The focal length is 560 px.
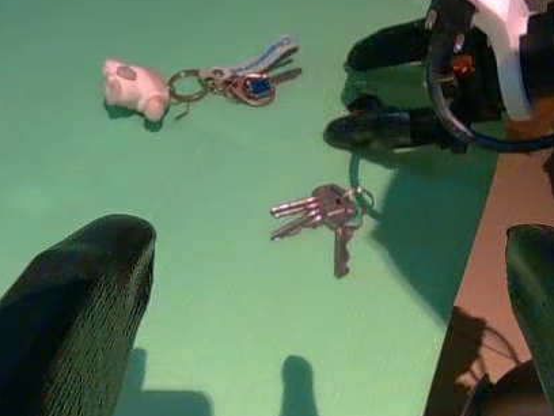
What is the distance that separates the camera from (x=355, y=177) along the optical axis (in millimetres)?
335

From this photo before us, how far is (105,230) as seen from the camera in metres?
0.09

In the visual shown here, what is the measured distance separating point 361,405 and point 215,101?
0.668 feet

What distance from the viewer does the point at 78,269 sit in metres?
0.08

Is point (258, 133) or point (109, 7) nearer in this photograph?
point (258, 133)

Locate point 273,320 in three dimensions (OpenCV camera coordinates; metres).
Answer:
(-0.002, 0.056, 0.277)

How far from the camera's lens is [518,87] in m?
0.27

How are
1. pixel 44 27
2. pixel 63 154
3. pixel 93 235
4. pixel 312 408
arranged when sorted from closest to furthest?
pixel 93 235 → pixel 312 408 → pixel 63 154 → pixel 44 27

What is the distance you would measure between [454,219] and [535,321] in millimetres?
244

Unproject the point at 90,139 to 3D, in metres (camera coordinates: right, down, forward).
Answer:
(-0.110, -0.040, 0.325)

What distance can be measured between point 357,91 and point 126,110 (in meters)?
0.15

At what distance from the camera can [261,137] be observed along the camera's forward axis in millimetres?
343

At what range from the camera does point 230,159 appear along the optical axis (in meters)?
0.33

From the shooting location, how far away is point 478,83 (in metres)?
0.29

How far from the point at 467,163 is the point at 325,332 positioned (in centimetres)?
15.3

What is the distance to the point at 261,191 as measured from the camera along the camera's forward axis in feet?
1.05

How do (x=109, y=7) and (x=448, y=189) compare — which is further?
(x=109, y=7)

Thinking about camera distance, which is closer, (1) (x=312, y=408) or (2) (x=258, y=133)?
(1) (x=312, y=408)

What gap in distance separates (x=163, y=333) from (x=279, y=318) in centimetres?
5.7

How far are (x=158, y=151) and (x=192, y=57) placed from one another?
0.282 ft

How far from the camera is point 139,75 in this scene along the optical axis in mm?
323

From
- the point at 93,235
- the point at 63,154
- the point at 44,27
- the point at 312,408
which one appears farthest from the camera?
the point at 44,27

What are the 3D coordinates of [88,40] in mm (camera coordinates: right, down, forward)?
(-128, -113, 373)
